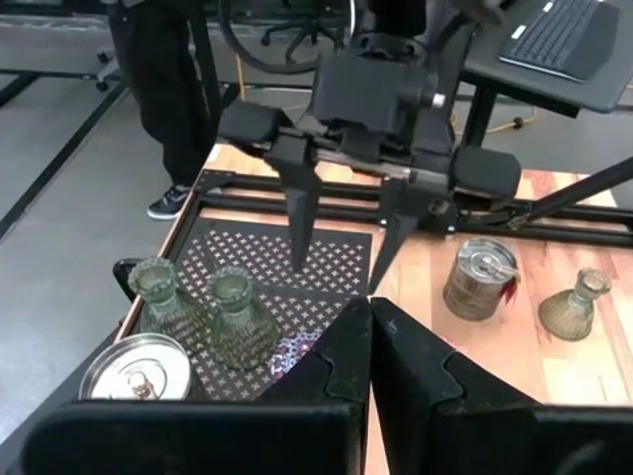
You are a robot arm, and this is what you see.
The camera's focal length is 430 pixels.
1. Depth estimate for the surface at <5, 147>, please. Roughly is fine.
222 cm
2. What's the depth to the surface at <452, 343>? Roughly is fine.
56 cm
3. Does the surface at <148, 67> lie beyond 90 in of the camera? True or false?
false
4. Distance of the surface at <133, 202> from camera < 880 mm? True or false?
false
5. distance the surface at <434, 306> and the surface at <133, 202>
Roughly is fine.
168 cm
